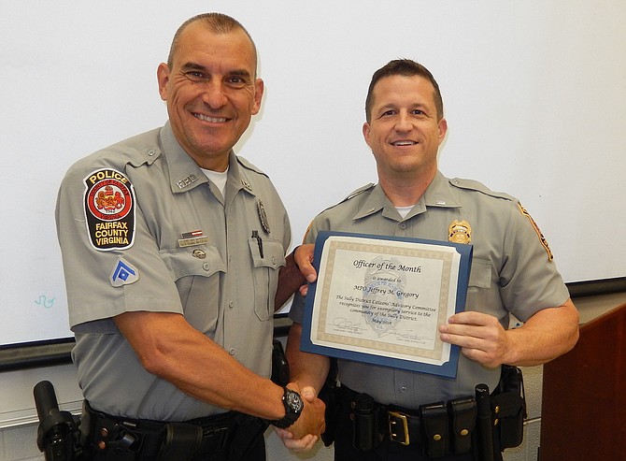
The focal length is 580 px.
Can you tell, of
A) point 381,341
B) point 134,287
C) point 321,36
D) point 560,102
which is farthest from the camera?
point 560,102

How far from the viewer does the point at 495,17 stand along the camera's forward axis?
2.13 metres

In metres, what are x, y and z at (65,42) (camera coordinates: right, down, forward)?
(-0.66, -0.50, 1.54)

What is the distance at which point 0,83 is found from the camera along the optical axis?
1.48m

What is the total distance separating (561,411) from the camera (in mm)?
2109

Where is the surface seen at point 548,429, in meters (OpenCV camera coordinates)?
(0.88, 0.74, 2.16)

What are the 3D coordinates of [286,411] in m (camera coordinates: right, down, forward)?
(-0.06, 0.44, 1.40)

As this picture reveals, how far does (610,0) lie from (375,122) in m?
1.41

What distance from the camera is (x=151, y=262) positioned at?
1.26 meters

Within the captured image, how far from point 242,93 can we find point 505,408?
43.0 inches

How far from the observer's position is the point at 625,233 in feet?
8.17

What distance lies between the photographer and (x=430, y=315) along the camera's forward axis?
4.67 feet

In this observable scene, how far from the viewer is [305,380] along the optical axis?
1.62 m

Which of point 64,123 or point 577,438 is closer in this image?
point 64,123

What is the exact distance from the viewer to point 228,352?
4.59ft

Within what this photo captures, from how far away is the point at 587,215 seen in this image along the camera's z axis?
7.83ft

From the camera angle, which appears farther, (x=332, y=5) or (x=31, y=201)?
(x=332, y=5)

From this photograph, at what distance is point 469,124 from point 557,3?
0.60 meters

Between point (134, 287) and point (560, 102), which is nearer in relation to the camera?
point (134, 287)

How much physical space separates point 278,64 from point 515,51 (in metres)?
0.95

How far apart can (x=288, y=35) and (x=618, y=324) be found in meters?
1.41

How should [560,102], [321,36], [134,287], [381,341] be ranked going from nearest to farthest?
1. [134,287]
2. [381,341]
3. [321,36]
4. [560,102]

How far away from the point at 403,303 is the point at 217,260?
0.47 metres
